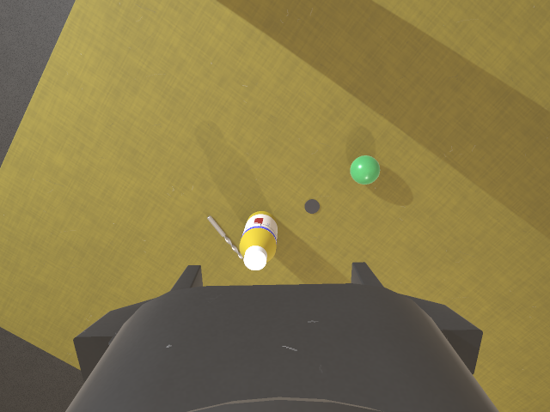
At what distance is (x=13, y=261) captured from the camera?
0.578 meters

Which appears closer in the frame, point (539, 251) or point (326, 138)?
point (326, 138)

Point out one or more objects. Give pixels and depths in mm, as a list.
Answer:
- bottle [259,239]: 441 mm
- coin [312,206]: 522 mm
- ball [364,170]: 460 mm

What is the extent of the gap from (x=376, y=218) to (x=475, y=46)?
0.899ft

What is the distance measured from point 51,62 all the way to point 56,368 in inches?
71.07

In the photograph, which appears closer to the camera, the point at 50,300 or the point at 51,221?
the point at 51,221

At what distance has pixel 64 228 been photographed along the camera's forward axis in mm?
554

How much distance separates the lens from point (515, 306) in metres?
0.568

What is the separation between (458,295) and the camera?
22.27 inches

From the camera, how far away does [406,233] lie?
1.748 feet

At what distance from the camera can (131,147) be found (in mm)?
504

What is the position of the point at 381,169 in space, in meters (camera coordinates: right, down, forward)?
(0.165, -0.056, 0.500)

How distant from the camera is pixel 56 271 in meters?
0.582

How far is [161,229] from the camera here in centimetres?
54.7

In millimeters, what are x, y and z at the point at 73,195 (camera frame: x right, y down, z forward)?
(-331, -18, 534)

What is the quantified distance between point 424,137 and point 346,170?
0.399 ft

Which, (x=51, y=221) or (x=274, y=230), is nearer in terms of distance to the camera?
(x=274, y=230)

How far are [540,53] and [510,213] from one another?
0.231 meters
